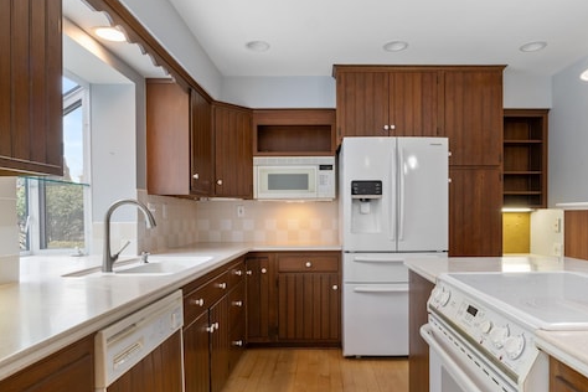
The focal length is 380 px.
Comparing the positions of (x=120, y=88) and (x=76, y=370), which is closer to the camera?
(x=76, y=370)

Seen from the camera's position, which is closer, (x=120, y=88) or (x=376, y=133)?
(x=120, y=88)

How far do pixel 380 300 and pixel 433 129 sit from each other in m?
1.53

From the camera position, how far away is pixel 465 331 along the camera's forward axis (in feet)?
3.67

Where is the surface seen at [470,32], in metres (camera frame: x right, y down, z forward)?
(1.28, -1.17, 2.71)

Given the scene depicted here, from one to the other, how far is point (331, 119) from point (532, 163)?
7.02 feet

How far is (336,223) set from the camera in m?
3.73

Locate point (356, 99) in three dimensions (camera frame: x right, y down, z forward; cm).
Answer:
(55, -82, 329)

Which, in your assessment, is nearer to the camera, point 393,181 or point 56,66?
point 56,66

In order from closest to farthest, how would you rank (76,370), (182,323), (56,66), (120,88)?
1. (76,370)
2. (56,66)
3. (182,323)
4. (120,88)

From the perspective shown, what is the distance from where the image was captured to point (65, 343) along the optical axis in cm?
92

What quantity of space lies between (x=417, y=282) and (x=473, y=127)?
193cm

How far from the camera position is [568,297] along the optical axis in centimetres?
105

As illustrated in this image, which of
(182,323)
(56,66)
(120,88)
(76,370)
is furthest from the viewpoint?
(120,88)

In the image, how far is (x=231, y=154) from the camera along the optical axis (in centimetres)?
347

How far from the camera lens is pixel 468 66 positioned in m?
3.24

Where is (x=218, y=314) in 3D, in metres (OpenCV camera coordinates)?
(-0.44, 0.71, 2.28)

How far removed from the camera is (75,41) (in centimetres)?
209

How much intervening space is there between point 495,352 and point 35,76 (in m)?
1.58

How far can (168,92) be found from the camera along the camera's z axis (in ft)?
9.37

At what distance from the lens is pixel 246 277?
3.16 m

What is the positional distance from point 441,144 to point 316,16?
1.30 meters

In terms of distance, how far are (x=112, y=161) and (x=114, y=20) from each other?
1.02 meters
